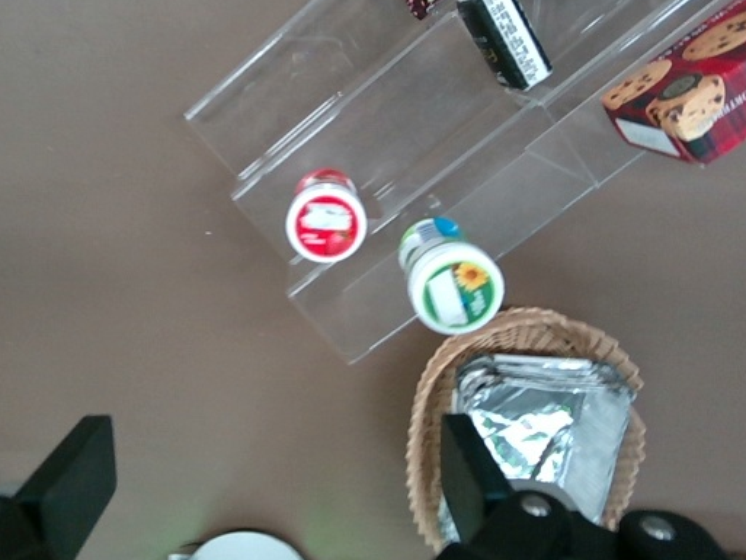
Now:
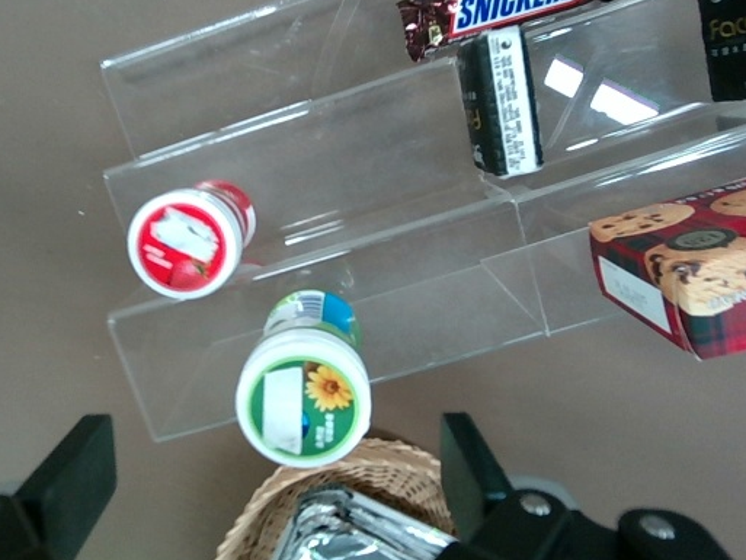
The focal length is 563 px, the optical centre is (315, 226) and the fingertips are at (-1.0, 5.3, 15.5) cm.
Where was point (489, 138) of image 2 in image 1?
[506, 66]
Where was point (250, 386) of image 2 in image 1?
[421, 294]
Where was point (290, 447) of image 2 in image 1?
[459, 321]
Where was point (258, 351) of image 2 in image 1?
[415, 271]
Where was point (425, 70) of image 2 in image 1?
[436, 28]
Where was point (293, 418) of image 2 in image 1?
[454, 303]
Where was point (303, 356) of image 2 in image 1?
[447, 262]
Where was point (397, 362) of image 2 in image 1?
[498, 246]
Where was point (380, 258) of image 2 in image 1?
[460, 179]
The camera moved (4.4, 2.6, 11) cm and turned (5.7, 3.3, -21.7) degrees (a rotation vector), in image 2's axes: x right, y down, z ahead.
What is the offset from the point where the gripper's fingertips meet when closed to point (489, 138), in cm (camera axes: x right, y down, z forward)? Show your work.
Same point in image 1: (506, 66)
Lens distortion: small
With the camera's turn undone = (506, 66) rotated by (-5.7, -3.3, 21.7) degrees = (502, 199)
Parallax in y = 199 - 138 = 61 px
Pixels from centre = 199 - 226 = -27 px
Depth = (focal length * move down - pixels from centre * move ahead) / parallax = (563 * 2.6 - (-27) * 11) / 61 = (1463.8 - (-297)) / 61 = 1760.8 / 61 = 28.9 cm
Right of the camera = (x - centre x) * depth / focal length = (489 - 315) * 28.9 / 563 = 8.9 cm
Down from the camera = (y - centre y) * depth / focal length = (138 - 226) * 28.9 / 563 = -4.5 cm
Offset = (right, down, depth) - fingertips = (8.9, -4.5, 28.9) - (-1.0, 5.3, 15.5) = (9.9, -9.8, 13.4) cm
Between the fingers? no
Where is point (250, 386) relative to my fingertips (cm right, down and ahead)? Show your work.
Same point in image 1: (421, 294)
Lens distortion: small
With the camera's turn undone = (421, 294) rotated by (-5.7, -3.3, 21.7) degrees = (347, 379)
Parallax in x = 347 - 250 = 97 px
Pixels from centre = 347 - 315 = 32 px
Depth = (focal length * move right - pixels from centre * move ahead) / parallax = (563 * 4.4 - 32 * 11) / 97 = (2477.2 - 352) / 97 = 2125.2 / 97 = 21.9 cm
Right of the camera = (x - centre x) * depth / focal length = (250 - 315) * 21.9 / 563 = -2.5 cm
Down from the camera = (y - centre y) * depth / focal length = (386 - 226) * 21.9 / 563 = 6.2 cm
Offset = (right, down, depth) - fingertips = (-2.5, 6.2, 21.9) - (-1.0, 5.3, 15.5) = (-1.5, 0.9, 6.4) cm
Between the fingers? no
